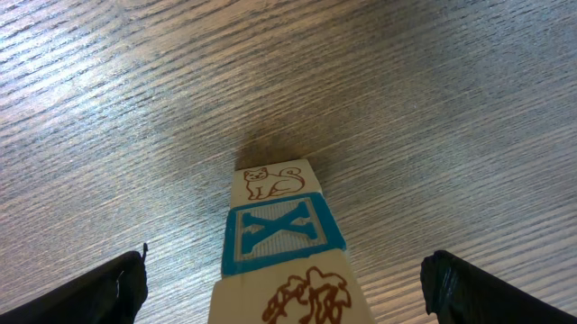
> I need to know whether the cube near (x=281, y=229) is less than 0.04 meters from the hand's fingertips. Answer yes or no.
yes
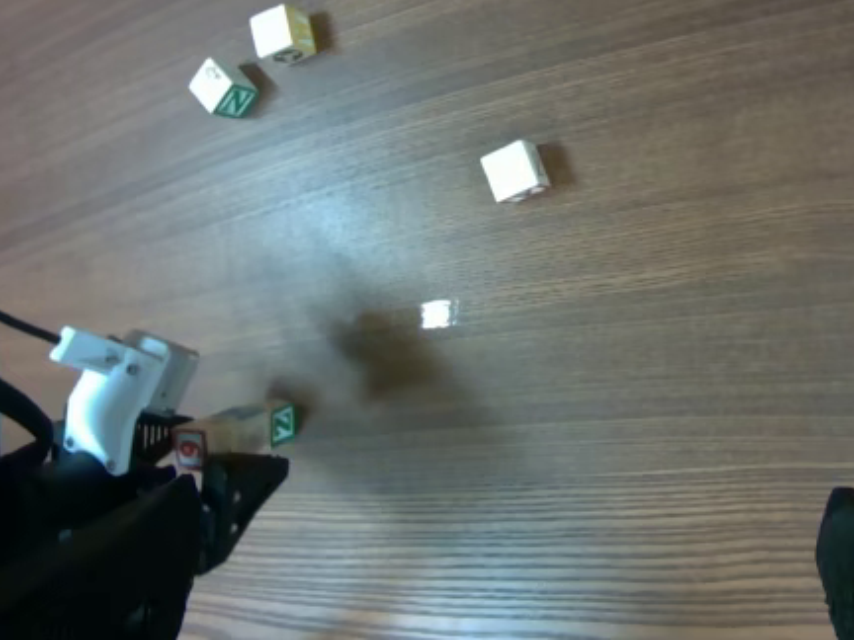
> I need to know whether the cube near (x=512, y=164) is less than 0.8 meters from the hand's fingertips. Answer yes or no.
yes
